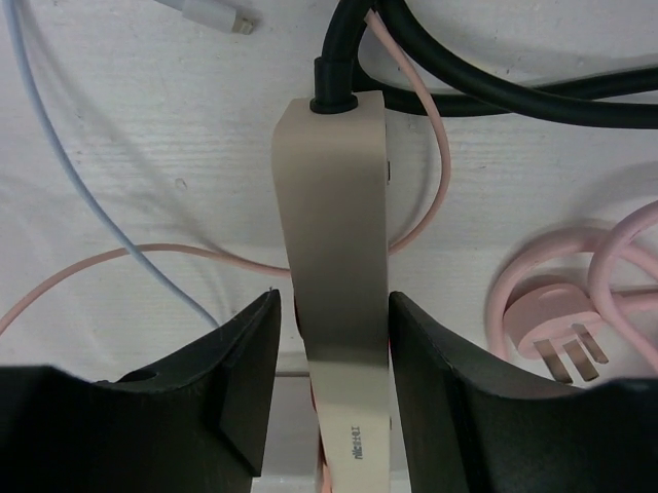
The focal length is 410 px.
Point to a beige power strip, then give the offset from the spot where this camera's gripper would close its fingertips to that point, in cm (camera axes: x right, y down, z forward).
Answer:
(334, 206), offset (0.1, -3.0, -3.9)

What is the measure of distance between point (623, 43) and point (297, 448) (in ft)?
0.682

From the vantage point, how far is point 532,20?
12.4cm

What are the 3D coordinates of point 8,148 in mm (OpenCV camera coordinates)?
(-123, -39, 150)

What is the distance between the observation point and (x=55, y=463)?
3.4cm

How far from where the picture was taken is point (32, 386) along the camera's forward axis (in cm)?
3.3

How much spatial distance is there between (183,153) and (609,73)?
14.9cm

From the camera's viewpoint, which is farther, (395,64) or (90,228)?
(90,228)

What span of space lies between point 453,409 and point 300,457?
144mm

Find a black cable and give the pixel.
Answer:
(494,92)

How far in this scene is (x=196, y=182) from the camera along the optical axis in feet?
0.512

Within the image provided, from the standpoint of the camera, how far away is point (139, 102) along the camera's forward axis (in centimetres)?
13.9

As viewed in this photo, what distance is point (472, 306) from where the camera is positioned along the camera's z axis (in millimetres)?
189

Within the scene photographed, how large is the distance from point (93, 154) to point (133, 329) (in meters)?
0.092

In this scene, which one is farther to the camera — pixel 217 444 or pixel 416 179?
pixel 416 179

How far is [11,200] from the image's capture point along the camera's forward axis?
0.162 m

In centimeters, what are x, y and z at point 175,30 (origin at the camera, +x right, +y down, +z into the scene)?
(-5.1, -7.1, 12.7)

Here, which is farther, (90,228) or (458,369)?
(90,228)

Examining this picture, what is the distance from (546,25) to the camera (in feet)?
0.408
